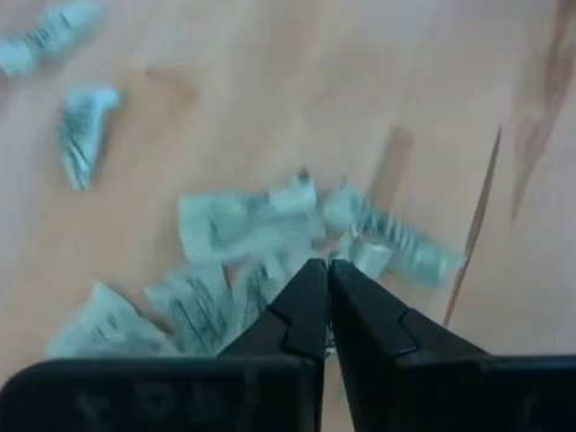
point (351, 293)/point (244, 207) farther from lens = point (244, 207)
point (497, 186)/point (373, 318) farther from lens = point (497, 186)
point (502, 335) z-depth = 14 cm
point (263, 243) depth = 15 cm
